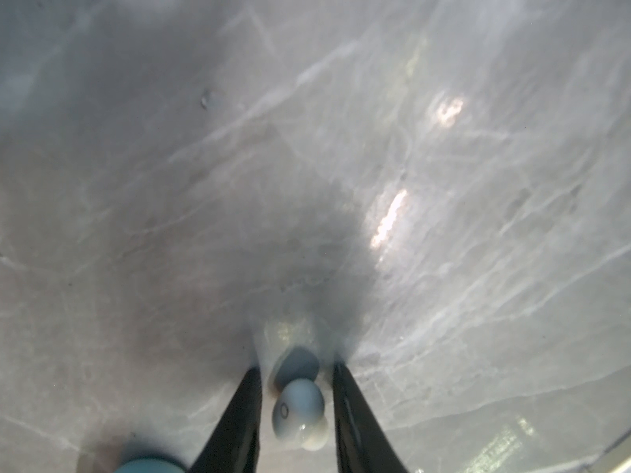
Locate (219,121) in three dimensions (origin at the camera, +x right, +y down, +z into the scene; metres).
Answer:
(-0.024, -0.027, 0.063)

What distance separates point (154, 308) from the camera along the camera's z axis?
82mm

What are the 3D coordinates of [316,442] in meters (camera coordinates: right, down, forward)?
(0.000, 0.066, 0.093)

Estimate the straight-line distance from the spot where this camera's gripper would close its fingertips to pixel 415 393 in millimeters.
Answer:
46

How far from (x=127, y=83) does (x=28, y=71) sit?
0.023 metres

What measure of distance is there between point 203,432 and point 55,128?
11.0 cm

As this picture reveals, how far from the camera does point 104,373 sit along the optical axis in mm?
91

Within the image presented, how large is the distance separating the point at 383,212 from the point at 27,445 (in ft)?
0.539

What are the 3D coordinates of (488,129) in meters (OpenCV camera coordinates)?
(0.043, -0.025, 0.069)

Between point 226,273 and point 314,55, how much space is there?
0.059 m

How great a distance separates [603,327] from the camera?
0.314ft

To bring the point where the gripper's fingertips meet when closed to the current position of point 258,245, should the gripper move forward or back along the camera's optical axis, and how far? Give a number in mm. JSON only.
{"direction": "back", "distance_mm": 19}

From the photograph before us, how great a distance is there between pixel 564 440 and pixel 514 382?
4.3cm

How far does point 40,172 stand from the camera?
2.54 inches

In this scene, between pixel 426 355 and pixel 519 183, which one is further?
pixel 426 355

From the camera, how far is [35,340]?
3.31 inches

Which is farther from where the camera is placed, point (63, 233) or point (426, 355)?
point (426, 355)

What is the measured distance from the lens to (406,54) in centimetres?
6.1

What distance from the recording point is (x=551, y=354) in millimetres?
99

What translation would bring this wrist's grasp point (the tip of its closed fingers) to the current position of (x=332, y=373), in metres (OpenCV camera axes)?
(0.014, -0.002, 0.001)

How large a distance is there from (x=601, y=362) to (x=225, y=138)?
5.67 inches

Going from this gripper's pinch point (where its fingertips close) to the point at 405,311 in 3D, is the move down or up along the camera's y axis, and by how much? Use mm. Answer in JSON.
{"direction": "up", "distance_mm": 25}

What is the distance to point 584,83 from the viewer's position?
0.218 feet

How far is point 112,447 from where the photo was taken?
0.347ft

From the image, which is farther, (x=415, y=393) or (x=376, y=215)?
(x=415, y=393)
